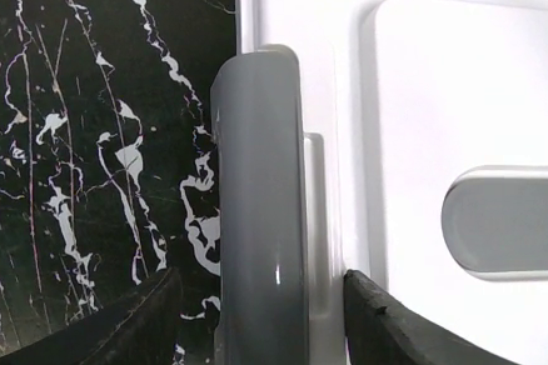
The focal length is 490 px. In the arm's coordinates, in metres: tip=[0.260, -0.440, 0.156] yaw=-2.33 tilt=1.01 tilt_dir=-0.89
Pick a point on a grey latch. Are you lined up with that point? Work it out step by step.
Grey latch: at (262, 330)
Going straight down, the gripper lands at: (259, 282)
Offset right in the picture ≈ -0.002 m
Offset up in the picture ≈ -0.013 m
Picture right, in the arm's axes = (cos(yaw), sin(yaw)) = (cos(-2.33), sin(-2.33)) = (-0.688, -0.725)
Picture up, in the arm's axes = (-sin(yaw), cos(yaw)) = (0.725, -0.688)
Move = offset right · picture right + offset up · picture up = -0.002 · (-0.688, -0.725) + (-0.013) · (0.725, -0.688) = (-0.008, 0.010) m
Goal = tip + move = (0.260, -0.440) + (-0.008, 0.010) = (0.252, -0.430) m
Length of the move = √((-0.008)² + 0.010²) = 0.013 m
Lined up (within 0.02 m)? 0.013 < 0.02, so yes
